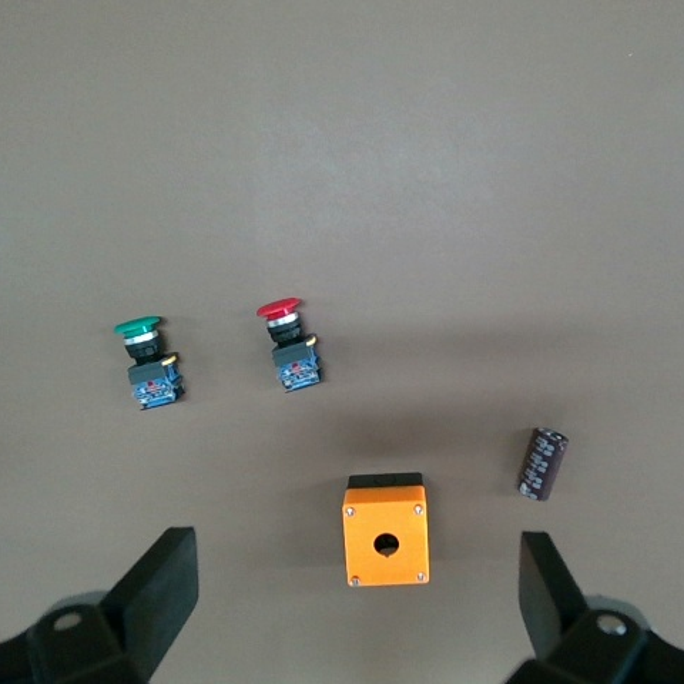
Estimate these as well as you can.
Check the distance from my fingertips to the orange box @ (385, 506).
12.6 in
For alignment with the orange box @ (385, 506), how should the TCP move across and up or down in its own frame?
right by 0.1 in, down by 4.5 in
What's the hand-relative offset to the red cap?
left by 3.3 in, up by 2.2 in, forward by 12.5 in
